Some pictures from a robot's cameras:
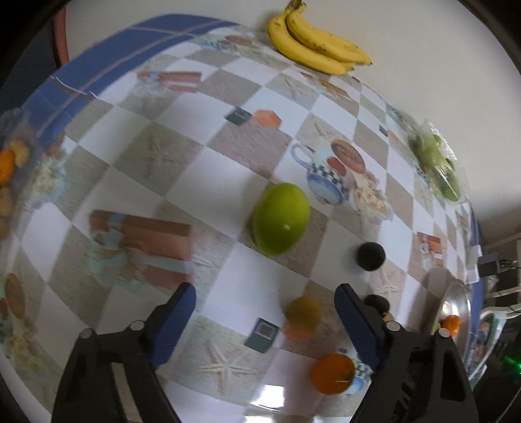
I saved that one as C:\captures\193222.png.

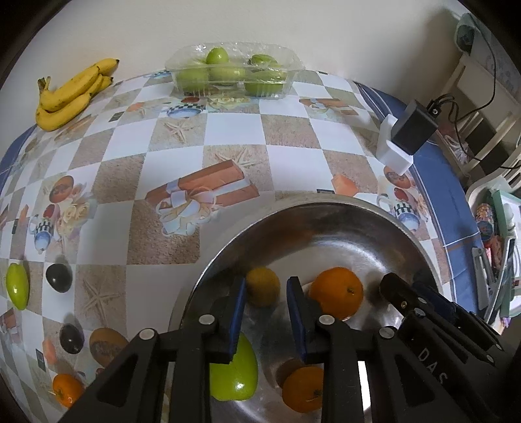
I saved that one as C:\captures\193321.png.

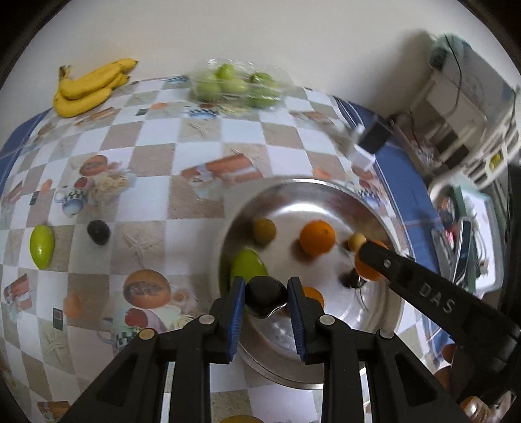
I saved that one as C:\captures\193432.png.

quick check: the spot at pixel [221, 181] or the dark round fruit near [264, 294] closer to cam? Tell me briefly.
The dark round fruit near [264, 294] is the nearer one.
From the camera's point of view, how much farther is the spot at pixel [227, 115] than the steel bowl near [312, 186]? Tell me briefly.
I'd say 61mm.
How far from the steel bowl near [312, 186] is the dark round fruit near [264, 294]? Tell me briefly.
Just about 163mm.
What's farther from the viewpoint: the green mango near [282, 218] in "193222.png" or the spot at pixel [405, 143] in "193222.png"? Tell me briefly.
The spot at pixel [405, 143] in "193222.png" is the farther one.
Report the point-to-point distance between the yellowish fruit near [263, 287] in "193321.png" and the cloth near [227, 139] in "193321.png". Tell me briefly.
~158mm
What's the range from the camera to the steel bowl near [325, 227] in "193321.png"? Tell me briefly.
Maybe 160mm.
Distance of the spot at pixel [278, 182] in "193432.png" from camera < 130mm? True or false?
False.
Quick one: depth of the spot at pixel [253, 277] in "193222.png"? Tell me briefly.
I'd say 147mm.
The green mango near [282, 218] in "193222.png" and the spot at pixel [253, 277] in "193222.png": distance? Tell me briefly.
Estimated: 50mm.
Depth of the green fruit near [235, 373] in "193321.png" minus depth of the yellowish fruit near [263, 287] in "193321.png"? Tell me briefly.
About -35mm.
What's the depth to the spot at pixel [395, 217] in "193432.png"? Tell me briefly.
It's about 299mm away.
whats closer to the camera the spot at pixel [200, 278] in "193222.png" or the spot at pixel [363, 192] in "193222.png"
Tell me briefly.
The spot at pixel [200, 278] in "193222.png".
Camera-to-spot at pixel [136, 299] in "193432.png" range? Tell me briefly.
162mm from the camera.
